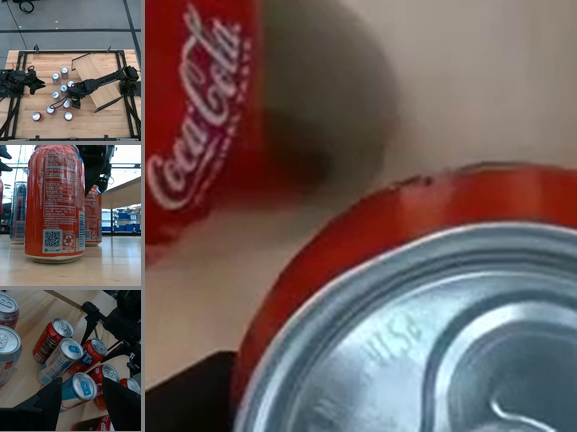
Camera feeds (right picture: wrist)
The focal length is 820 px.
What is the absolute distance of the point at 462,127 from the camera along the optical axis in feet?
0.63

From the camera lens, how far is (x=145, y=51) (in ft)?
0.28

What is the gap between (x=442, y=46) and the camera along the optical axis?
193mm

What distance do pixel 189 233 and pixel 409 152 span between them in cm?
9.7

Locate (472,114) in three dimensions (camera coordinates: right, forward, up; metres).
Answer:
(0.027, 0.193, 0.024)

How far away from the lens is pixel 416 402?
78 millimetres

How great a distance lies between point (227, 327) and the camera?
20.6cm

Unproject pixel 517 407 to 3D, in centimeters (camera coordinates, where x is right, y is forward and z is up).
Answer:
(1.5, 7.7, -1.8)

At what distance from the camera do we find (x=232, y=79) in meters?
0.10

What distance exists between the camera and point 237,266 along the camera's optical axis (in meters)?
0.20

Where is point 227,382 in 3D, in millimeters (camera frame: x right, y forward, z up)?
(-15, 97, -20)

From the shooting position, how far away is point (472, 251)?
0.251 feet

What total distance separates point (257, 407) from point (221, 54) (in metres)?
0.04

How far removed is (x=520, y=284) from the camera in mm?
76
